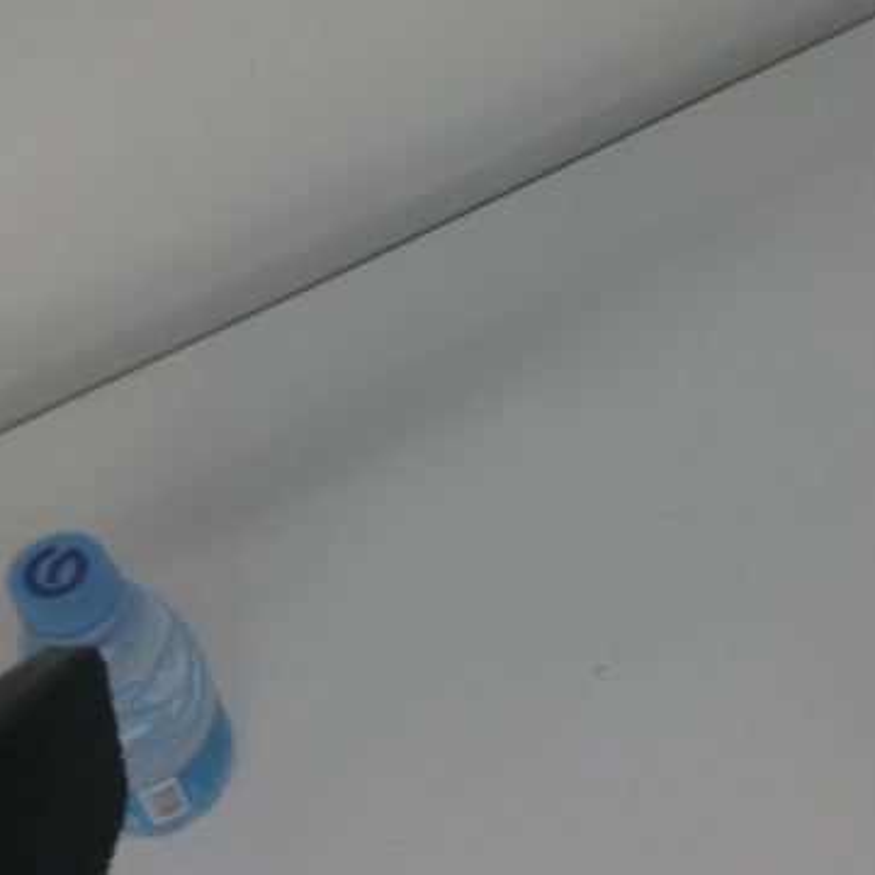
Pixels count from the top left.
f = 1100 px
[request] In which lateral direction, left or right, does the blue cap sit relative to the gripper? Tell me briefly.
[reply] I'd say left.
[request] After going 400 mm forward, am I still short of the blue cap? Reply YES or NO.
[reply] NO
